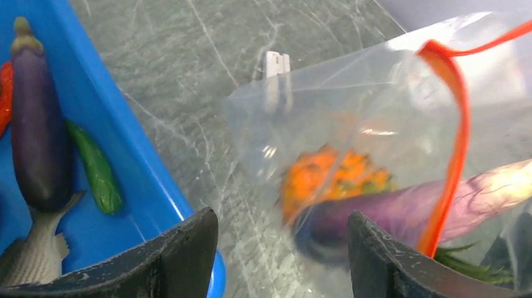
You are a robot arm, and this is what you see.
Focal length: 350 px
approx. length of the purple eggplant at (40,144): 196 millimeters
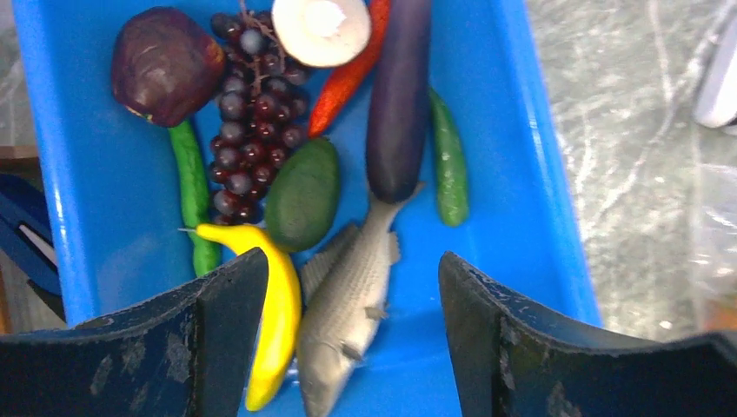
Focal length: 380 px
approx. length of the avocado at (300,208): 97 millimeters
